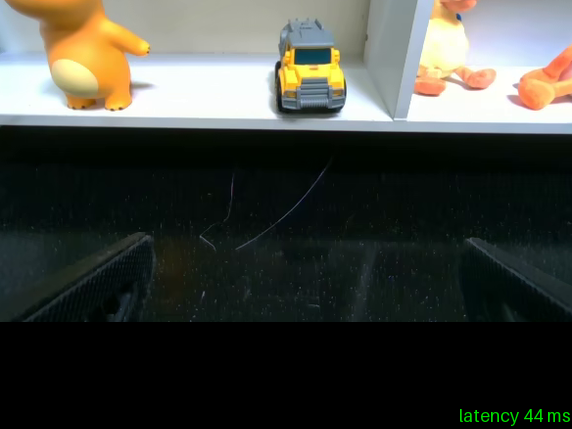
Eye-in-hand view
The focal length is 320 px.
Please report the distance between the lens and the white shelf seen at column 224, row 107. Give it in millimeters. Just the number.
314

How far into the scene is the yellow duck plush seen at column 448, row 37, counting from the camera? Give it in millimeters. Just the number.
330

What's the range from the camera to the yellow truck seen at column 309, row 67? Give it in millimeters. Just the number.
271

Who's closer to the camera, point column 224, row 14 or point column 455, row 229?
point column 455, row 229

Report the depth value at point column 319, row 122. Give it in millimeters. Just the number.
295

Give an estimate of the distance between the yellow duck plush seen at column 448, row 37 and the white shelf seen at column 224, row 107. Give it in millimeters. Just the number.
243

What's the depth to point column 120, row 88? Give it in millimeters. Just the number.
302

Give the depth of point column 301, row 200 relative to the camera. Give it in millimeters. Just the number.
343

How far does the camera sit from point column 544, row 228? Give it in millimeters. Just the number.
309

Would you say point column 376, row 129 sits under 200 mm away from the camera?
no

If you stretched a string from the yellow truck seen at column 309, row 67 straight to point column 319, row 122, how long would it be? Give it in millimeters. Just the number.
52

